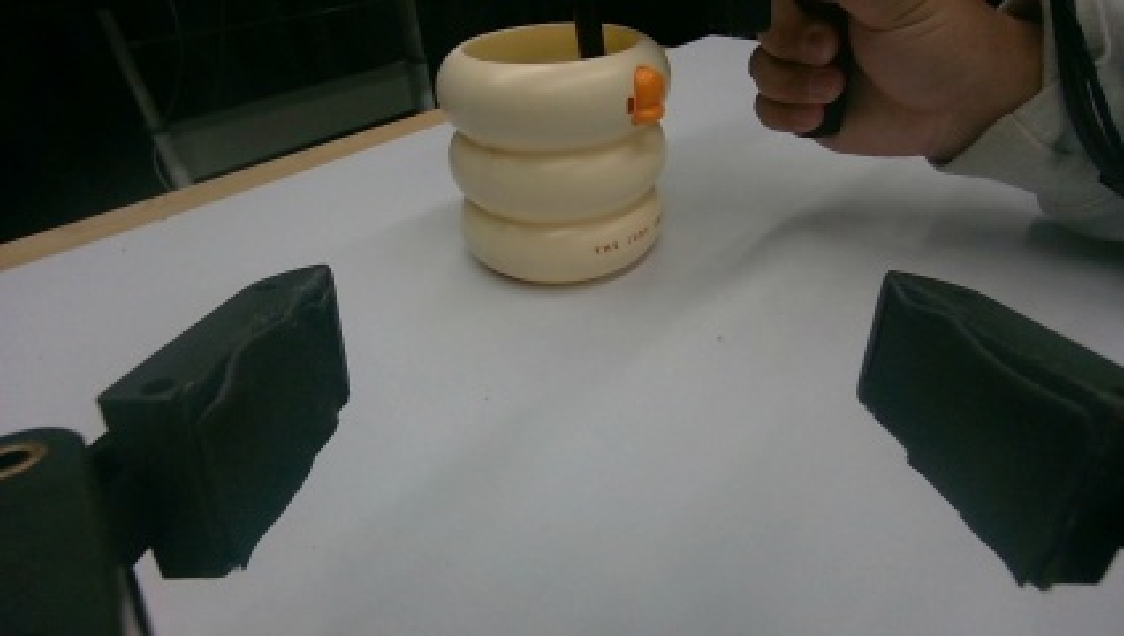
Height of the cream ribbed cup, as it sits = 0.100 m.
